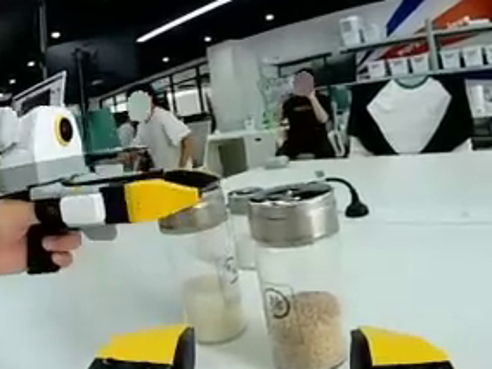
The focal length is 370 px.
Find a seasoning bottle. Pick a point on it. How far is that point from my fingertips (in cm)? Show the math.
Where the fingertips would meet: at (302, 314), depth ≈ 12.8 cm
Seasoning bottle: at (293, 219), depth ≈ 19.4 cm
Ahead = object depth - fingertip depth = 19.4 - 12.8 = 6.6 cm
Right of the fingertips ≈ 0.0 cm
Down from the fingertips ≈ -2.6 cm
Distance = sqrt(ahead^2 + right^2 + down^2) = sqrt(6.6^2 + 0.0^2 + (-2.6)^2) = 7.1 cm
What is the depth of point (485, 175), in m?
0.650
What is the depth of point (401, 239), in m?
0.423
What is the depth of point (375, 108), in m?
1.333
